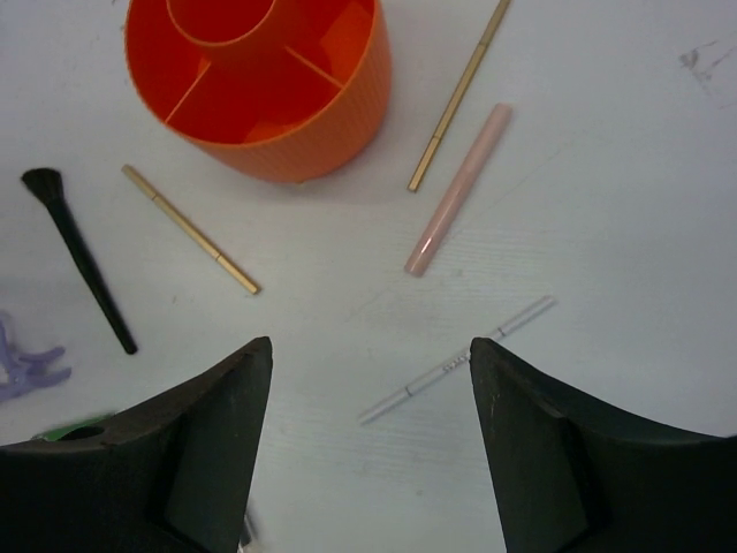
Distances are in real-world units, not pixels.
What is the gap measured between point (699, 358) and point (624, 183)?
119 millimetres

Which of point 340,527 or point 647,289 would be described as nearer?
point 647,289

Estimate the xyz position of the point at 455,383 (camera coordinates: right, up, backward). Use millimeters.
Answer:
(54, -69, -303)

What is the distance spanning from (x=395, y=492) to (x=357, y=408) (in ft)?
0.20

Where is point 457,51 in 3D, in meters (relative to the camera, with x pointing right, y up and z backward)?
(0.059, 0.162, -0.320)

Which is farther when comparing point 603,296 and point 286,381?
point 286,381

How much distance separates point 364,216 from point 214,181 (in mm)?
120

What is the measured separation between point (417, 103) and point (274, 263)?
0.505 ft

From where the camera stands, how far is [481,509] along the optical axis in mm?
293

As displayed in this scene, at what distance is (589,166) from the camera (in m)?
0.30

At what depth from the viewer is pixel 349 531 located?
0.31 meters

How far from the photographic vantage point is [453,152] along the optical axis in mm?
315

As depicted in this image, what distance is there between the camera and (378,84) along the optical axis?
266 millimetres

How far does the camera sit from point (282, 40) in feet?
0.78

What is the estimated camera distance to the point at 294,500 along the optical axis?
1.033 feet

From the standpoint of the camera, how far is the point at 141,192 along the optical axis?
0.35 m

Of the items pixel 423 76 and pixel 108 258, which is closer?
pixel 423 76

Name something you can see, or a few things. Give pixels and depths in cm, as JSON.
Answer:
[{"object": "pink stick", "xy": [460, 190], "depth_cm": 30.6}, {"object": "thin white stick", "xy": [455, 361], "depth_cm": 30.3}]
